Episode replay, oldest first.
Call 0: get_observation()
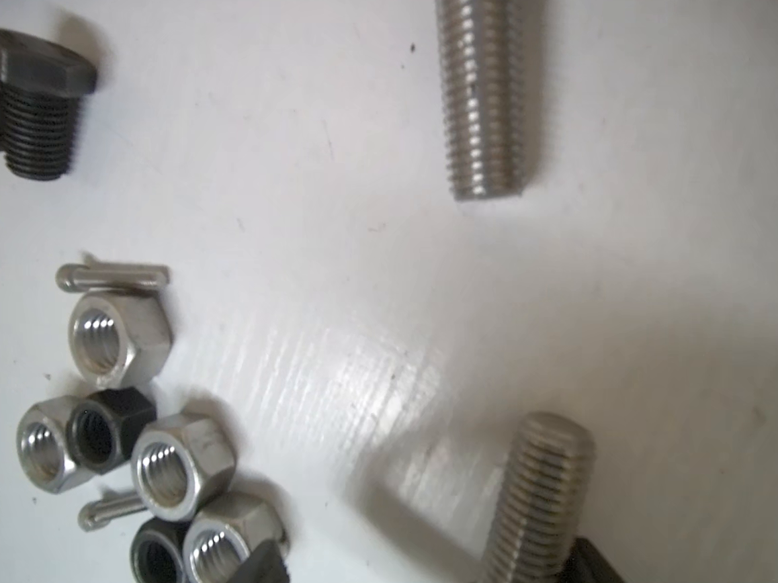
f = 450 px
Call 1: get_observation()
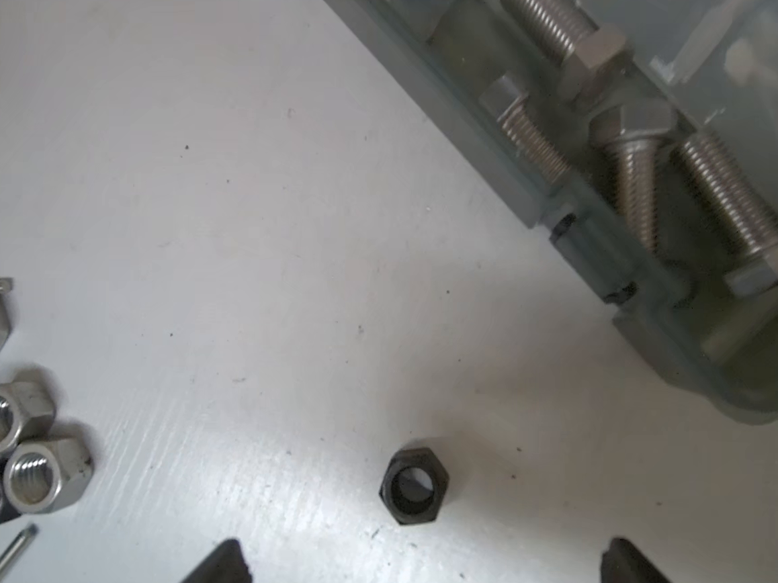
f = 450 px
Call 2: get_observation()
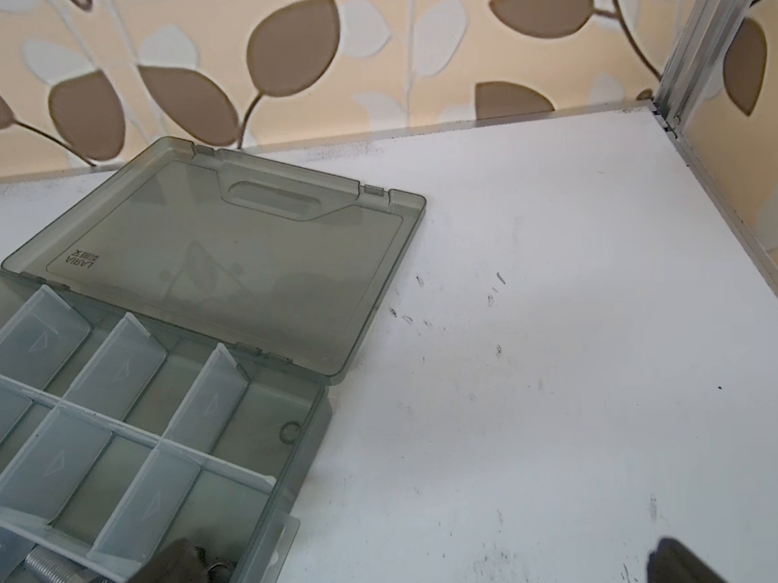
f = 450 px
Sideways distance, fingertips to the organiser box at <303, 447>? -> left: 2.9 in
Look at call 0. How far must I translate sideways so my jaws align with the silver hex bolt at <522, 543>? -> right: 0.8 in
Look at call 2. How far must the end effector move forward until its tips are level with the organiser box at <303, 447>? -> 6.0 in
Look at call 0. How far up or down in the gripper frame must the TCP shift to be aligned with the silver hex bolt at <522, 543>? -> up: 0.3 in
